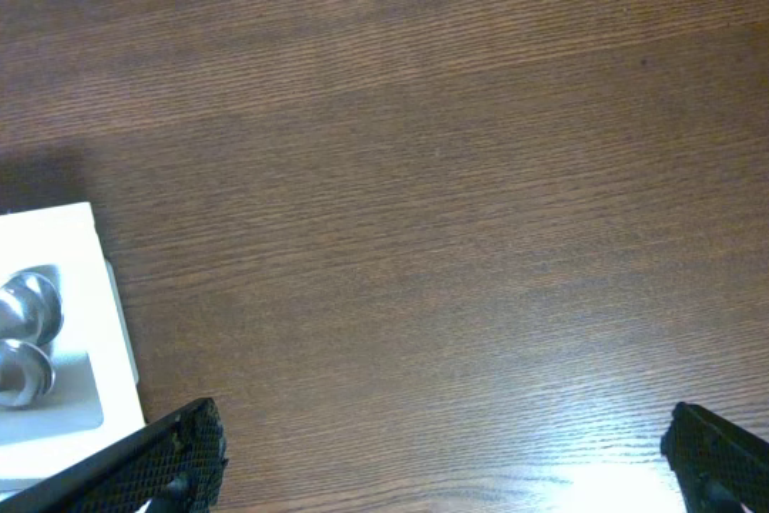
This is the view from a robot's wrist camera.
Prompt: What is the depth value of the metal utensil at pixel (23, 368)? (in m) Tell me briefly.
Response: 0.25 m or so.

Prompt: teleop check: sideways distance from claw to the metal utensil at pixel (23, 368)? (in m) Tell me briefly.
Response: It's 0.23 m to the left.

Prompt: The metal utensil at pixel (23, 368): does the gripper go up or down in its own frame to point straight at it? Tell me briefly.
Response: Go down.

